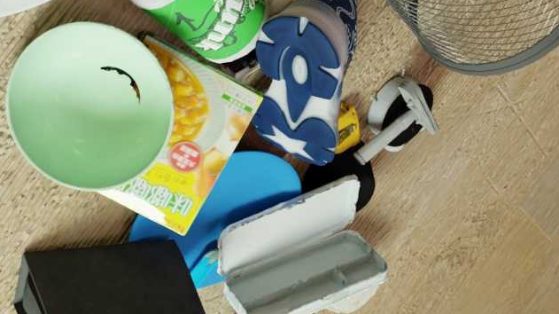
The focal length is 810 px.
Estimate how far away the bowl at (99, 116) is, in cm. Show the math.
Edge pixels: (89, 22), (89, 191)
Real size across the line of sight: about 15.5 cm
Size in pixels = 191 - 22 = 169 px
Distance from the camera = focal length * real size / size in pixels = 810 * 15.5 / 169 = 74.3 cm
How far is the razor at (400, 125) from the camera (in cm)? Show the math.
Edge pixels: (353, 156), (435, 119)
Real size across the line of sight: about 11.6 cm
Size in pixels = sqrt((435 - 353)^2 + (156 - 119)^2) = 90 px
Distance from the camera = focal length * real size / size in pixels = 810 * 11.6 / 90 = 104.4 cm
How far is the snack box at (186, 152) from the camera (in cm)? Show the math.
Edge pixels: (205, 64), (128, 209)
Real size across the line of sight: about 16.6 cm
Size in pixels = sqrt((205 - 128)^2 + (209 - 64)^2) = 164 px
Distance from the camera = focal length * real size / size in pixels = 810 * 16.6 / 164 = 82.0 cm
